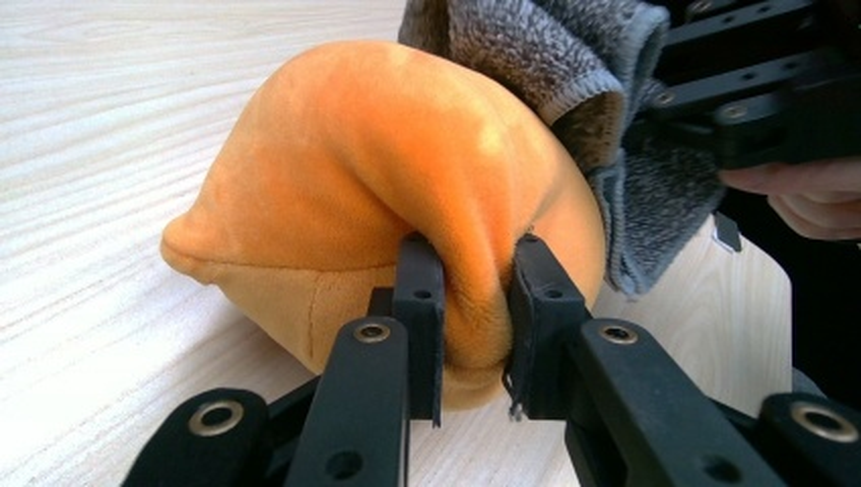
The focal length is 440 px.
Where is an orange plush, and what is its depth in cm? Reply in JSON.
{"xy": [384, 147], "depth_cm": 8.7}
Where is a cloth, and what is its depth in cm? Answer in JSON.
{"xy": [569, 51], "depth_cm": 12.8}
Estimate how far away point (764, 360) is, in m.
0.278
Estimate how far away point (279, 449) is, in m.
0.063
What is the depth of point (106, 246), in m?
0.169
